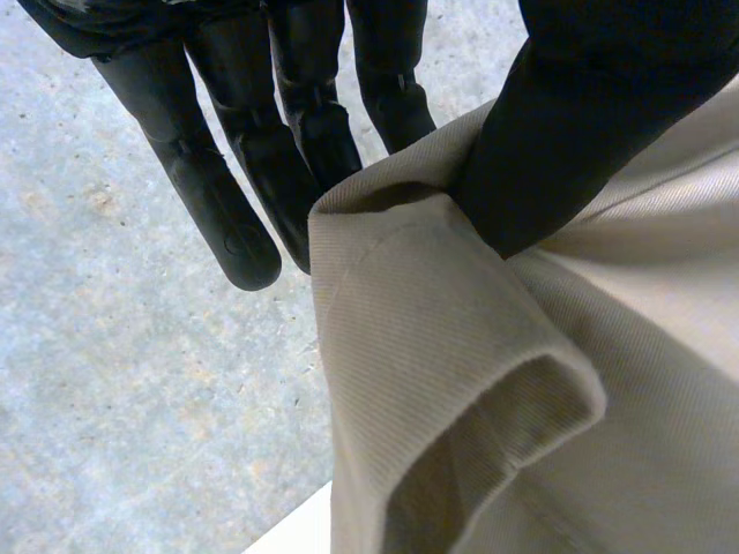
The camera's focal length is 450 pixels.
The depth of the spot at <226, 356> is 0.514 meters.
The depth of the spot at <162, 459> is 0.495 meters.
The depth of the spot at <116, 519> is 0.483 meters.
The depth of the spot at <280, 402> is 0.526 meters.
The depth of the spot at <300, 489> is 0.526 meters.
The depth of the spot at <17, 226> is 0.472 meters.
